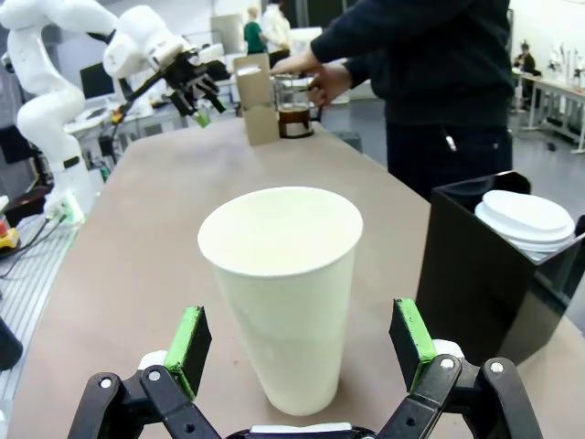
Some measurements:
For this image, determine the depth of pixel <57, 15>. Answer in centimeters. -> Close to 56.8cm.
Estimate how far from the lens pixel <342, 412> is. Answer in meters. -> About 0.238m.
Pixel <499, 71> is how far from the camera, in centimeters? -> That's 48.6cm.
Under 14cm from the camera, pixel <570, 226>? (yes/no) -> No
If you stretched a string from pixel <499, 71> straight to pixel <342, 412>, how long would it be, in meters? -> My estimate is 0.608m.
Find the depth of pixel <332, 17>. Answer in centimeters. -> Depth: 593.9cm.
